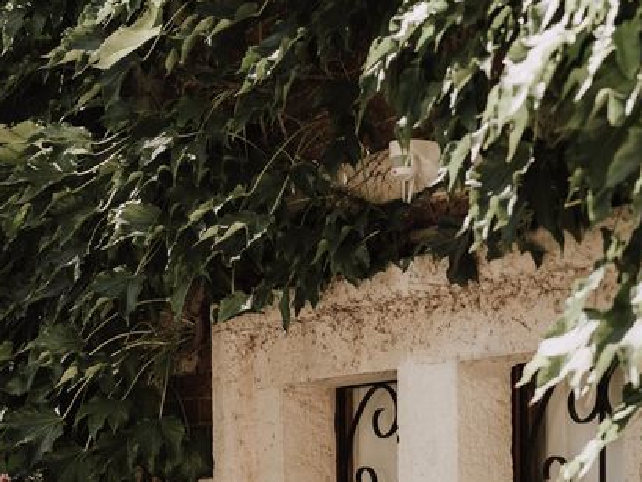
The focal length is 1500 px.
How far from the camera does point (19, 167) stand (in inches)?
207

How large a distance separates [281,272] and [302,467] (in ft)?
2.44

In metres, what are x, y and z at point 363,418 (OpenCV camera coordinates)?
(0.15, 0.61, 5.11)

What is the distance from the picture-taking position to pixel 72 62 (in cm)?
573

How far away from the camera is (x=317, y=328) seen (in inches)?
193

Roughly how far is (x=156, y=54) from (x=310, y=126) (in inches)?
28.1

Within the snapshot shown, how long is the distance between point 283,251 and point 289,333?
16.0 inches

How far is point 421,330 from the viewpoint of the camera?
451cm

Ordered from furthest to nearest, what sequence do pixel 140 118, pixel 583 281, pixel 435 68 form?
pixel 140 118
pixel 435 68
pixel 583 281

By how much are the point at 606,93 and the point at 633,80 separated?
6cm

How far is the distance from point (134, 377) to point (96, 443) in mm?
266

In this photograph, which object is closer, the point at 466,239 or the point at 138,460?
the point at 466,239

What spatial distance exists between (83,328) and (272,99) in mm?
1337

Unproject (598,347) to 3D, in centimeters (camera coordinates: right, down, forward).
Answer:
(56, 21, 300)

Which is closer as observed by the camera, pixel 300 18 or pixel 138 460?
pixel 300 18

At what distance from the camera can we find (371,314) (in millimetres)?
4694

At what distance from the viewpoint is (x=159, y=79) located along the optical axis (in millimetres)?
5533

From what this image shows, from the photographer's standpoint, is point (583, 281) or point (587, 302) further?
point (587, 302)

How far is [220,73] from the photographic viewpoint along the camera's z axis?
497cm

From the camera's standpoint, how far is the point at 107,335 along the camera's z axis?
17.8ft

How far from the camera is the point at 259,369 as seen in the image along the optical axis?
17.0 ft

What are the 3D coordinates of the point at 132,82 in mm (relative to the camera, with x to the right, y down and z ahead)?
(-695, -585, 5546)

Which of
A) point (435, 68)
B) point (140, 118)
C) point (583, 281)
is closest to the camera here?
point (583, 281)
